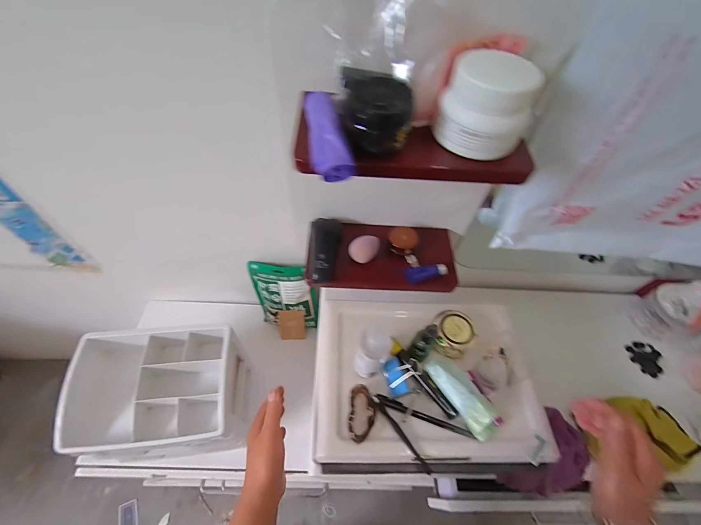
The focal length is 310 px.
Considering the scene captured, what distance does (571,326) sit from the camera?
77.3 centimetres

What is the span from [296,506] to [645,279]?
1.26m

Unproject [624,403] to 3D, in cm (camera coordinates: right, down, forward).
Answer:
(53.3, 27.5, 61.0)

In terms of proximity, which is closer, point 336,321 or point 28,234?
point 336,321

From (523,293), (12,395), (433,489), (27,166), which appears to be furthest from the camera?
(12,395)

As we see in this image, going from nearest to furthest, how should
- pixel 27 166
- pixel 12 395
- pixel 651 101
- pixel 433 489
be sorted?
pixel 651 101 < pixel 27 166 < pixel 433 489 < pixel 12 395

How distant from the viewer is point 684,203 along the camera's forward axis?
504mm

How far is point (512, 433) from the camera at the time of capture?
1.380ft

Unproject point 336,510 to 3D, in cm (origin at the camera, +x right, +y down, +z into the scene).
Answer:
(-5.0, 86.9, 109.5)

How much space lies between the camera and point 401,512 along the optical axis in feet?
3.47

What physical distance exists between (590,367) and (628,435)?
526 mm

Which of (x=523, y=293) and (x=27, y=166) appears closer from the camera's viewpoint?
(x=27, y=166)

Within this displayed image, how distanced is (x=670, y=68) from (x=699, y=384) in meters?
0.67

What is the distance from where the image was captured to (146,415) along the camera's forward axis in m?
0.57

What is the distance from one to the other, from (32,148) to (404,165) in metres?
0.66

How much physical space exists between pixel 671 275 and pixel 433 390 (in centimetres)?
66.8

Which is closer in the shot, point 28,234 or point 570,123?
point 570,123

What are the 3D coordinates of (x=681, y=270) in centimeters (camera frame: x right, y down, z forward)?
(71.4, 1.7, 67.6)

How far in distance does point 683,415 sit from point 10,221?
56.43 inches

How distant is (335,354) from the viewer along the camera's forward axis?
18.76 inches

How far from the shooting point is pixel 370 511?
108.5 centimetres

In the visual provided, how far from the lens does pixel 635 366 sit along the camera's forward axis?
697mm

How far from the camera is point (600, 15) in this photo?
322 mm
